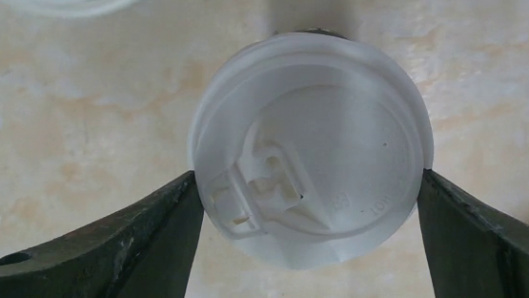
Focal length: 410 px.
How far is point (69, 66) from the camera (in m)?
0.248
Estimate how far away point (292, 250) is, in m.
0.151
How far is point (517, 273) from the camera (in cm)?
7.5
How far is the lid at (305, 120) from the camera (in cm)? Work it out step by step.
True span: about 8.3 cm
Endpoints: (284, 34), (339, 260)
Span in the image = sqrt((339 - 284)^2 + (260 - 34)^2) = 233 px
Depth = focal length * true span / span in the image = 410 * 8.3 / 233 = 14.6 cm
